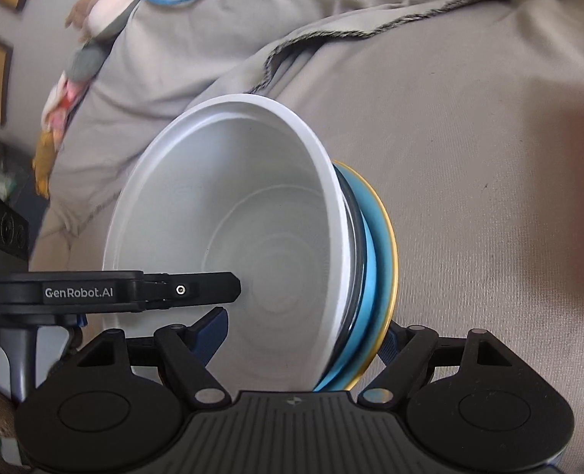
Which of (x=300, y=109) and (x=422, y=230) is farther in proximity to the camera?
(x=300, y=109)

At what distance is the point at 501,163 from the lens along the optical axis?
0.144m

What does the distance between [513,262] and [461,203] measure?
0.051 meters

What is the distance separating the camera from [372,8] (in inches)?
12.05

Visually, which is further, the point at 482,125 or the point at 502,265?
the point at 482,125

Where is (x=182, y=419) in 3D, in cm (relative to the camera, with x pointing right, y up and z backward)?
(-2.3, -3.7, -4.6)

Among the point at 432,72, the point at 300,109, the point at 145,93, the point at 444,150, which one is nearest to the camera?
the point at 444,150

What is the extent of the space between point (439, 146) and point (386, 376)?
175mm

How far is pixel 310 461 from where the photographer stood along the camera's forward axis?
37 millimetres

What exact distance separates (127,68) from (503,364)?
26.79 inches

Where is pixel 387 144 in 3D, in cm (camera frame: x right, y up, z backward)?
(7.5, 7.3, -20.8)

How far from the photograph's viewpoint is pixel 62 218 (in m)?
1.076

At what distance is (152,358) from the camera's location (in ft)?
0.255

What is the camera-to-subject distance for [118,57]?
0.424 meters

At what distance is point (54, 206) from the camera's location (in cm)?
104.0

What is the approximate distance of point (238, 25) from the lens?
1.239ft

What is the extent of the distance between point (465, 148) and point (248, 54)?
424 mm

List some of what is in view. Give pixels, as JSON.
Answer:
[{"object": "white bowl", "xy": [229, 232]}]
